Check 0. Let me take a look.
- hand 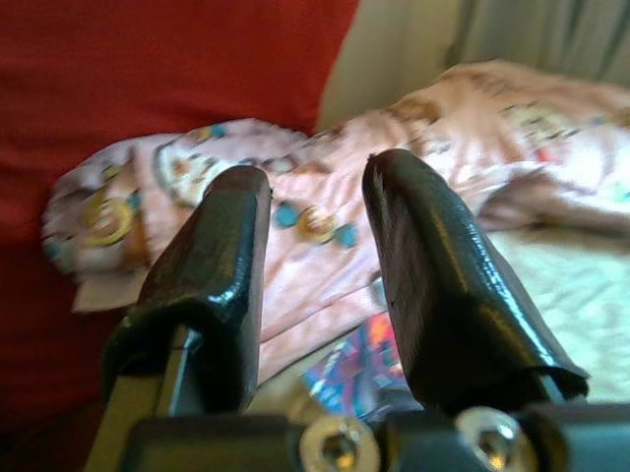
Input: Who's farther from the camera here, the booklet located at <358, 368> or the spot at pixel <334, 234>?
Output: spot at pixel <334, 234>
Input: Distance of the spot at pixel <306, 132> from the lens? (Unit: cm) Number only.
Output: 101
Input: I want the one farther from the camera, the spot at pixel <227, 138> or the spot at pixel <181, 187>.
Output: spot at pixel <227, 138>
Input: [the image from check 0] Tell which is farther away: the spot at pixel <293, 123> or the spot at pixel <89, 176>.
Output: spot at pixel <293, 123>
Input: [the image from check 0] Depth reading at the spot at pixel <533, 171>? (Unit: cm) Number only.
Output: 66
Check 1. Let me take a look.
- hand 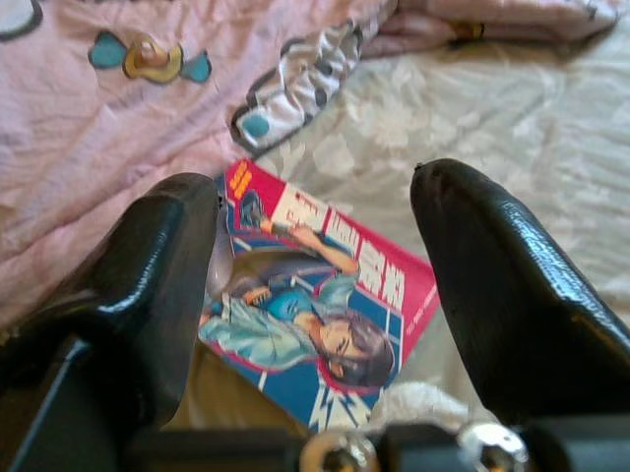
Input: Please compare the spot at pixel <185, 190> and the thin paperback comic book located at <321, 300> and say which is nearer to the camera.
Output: spot at pixel <185, 190>
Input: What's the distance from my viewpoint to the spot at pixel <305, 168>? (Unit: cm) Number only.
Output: 37
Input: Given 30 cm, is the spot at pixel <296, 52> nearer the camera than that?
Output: No
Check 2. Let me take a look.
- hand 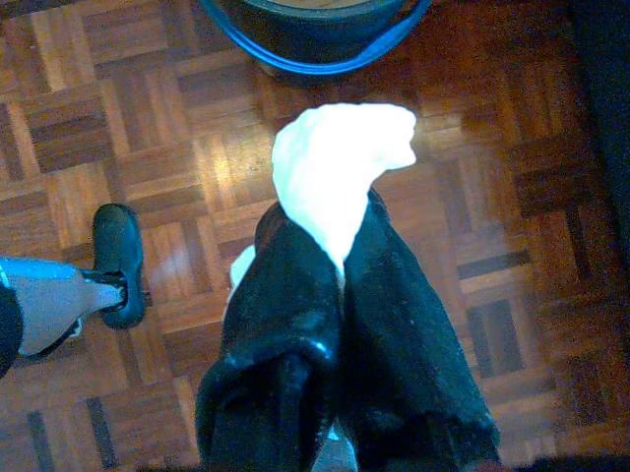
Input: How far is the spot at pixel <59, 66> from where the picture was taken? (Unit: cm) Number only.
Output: 63
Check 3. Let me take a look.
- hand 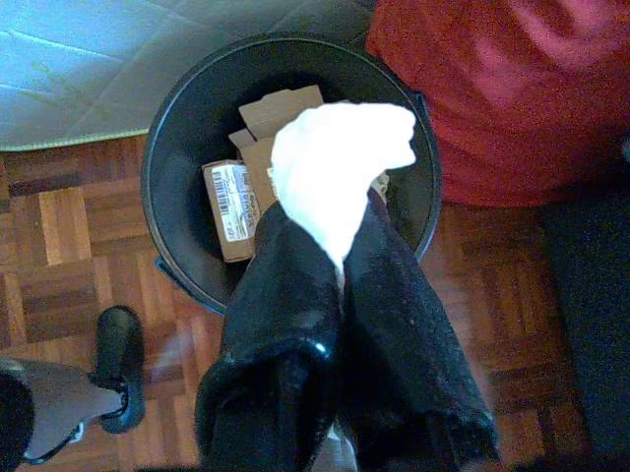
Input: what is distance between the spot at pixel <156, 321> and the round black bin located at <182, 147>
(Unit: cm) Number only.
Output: 35
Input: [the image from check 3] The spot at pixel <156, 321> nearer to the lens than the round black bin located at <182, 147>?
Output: No
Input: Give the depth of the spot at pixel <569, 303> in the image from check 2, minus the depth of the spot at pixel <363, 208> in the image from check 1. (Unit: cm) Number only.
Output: 32
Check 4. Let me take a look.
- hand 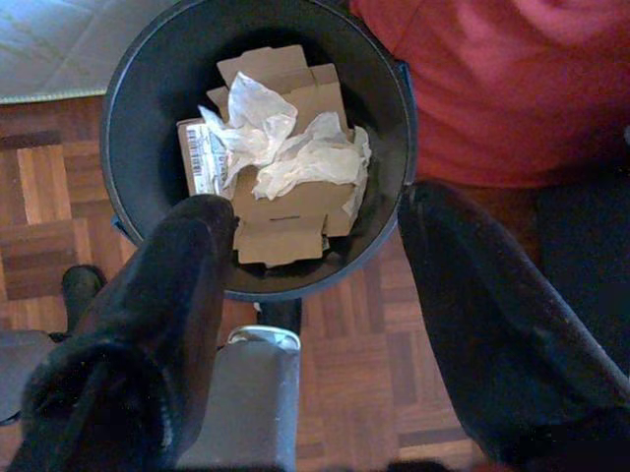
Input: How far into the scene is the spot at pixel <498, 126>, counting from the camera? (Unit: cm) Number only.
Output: 45
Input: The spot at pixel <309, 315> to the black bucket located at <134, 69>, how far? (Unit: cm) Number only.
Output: 45
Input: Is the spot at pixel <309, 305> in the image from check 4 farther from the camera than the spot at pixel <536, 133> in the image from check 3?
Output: Yes
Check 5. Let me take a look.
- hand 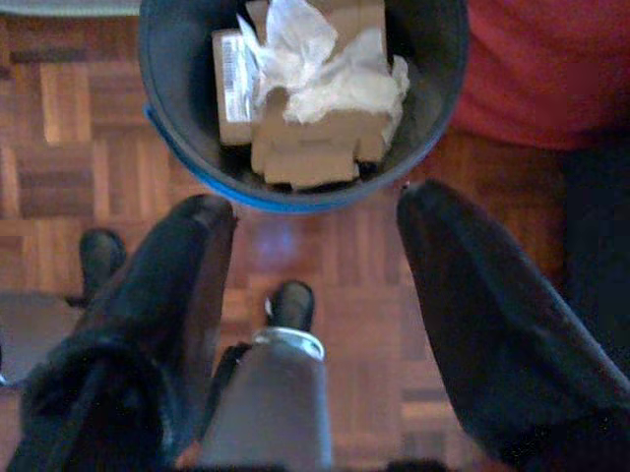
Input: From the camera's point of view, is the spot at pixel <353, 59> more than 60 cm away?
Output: No
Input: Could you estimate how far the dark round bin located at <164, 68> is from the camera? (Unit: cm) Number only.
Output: 38
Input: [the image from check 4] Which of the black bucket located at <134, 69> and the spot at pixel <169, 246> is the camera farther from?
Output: black bucket located at <134, 69>
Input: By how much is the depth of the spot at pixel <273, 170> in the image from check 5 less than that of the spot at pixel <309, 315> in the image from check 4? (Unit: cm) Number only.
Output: 20
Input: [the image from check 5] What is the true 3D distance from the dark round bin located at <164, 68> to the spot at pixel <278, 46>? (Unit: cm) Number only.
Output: 16
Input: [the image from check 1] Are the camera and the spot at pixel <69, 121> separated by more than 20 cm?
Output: Yes
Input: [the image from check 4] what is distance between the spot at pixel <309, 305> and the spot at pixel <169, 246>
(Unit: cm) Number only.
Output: 61
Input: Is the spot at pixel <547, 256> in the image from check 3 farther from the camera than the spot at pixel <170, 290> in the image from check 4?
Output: Yes
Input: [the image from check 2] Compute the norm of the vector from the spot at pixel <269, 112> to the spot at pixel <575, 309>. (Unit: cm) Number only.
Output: 62
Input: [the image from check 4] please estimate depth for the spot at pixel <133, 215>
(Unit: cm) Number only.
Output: 38
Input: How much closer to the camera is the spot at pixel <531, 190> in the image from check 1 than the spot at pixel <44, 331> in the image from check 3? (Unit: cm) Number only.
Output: 30
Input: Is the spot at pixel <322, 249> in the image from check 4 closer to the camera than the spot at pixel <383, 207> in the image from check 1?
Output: No
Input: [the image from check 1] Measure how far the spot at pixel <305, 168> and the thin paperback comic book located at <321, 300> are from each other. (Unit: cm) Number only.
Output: 14
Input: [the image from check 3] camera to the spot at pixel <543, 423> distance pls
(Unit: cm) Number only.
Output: 67
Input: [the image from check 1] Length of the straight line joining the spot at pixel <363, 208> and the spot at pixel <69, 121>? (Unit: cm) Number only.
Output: 29
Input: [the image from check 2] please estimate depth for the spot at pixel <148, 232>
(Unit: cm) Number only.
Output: 65
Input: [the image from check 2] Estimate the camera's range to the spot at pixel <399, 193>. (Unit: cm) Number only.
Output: 65
